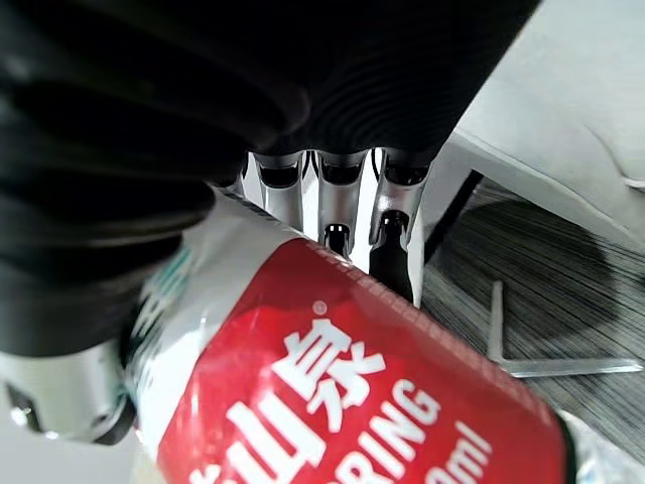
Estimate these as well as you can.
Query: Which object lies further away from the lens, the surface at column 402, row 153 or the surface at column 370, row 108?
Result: The surface at column 402, row 153
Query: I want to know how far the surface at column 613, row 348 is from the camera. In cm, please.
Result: 52.3 cm
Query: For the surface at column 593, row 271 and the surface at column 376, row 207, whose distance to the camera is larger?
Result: The surface at column 593, row 271
